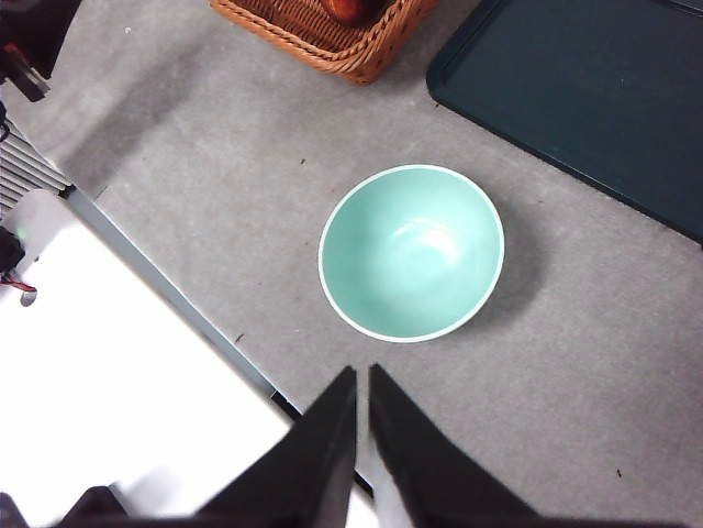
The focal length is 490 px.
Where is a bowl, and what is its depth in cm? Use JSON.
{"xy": [412, 253], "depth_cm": 37.2}
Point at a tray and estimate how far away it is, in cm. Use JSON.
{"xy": [592, 87], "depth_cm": 36.9}
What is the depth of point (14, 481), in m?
0.407
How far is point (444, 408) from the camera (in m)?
0.332
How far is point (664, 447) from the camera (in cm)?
28.9
